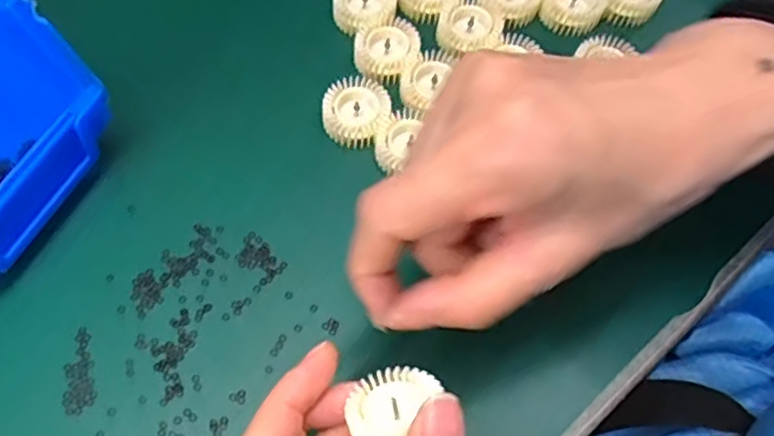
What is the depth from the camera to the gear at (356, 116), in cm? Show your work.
Edge pixels: (356, 76), (356, 148)
True size across the line of sight ≈ 3.4 cm
Apparent size = 148 - 76 = 72 px
Focal length ≈ 640 px
Distance = focal length · true size / apparent size = 640 · 3.4 / 72 = 30.2 cm
